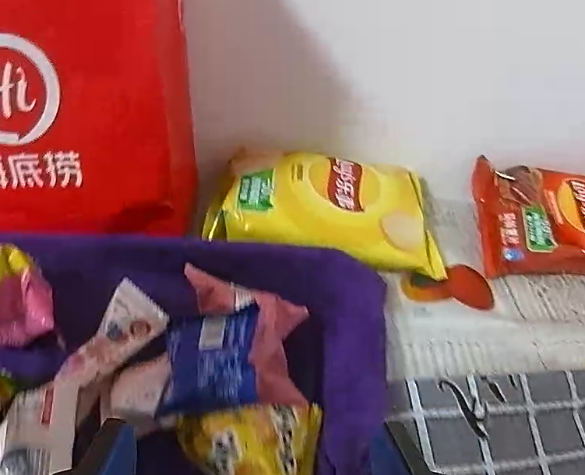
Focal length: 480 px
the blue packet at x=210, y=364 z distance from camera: 21.9 centimetres
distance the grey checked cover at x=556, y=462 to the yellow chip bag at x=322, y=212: 24.7 centimetres
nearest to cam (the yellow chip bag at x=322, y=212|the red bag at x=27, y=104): the red bag
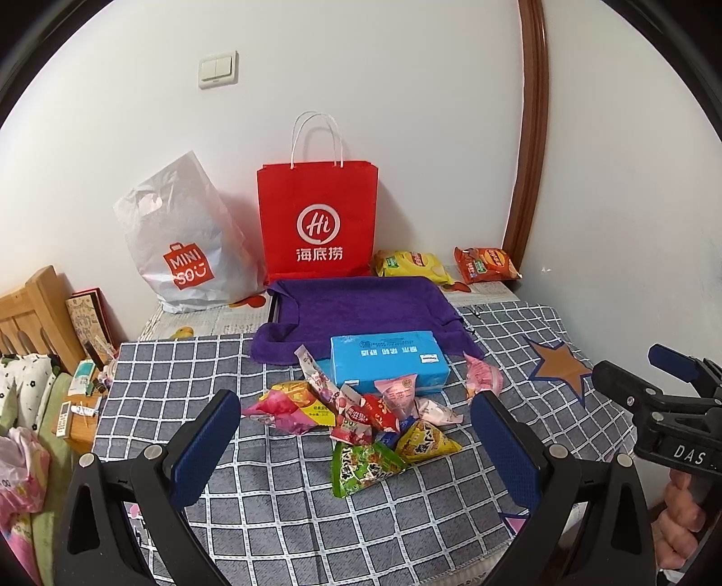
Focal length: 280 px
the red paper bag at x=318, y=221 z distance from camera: 51.9 centimetres
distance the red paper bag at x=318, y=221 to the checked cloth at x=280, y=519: 49.2 centimetres
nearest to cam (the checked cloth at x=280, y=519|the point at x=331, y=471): the checked cloth at x=280, y=519
